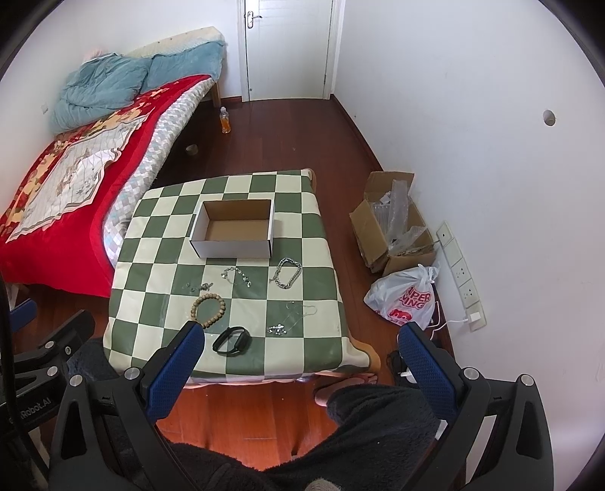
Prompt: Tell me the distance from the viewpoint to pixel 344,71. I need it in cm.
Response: 162.7 centimetres.

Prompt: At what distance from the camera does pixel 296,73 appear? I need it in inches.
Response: 72.3 inches.

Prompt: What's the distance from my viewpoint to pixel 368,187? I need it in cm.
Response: 99.5 centimetres.

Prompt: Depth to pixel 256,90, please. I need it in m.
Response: 1.963 metres.

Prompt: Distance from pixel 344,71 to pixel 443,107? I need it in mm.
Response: 1477 millimetres.

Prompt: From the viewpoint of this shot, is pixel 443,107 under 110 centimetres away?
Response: Yes.

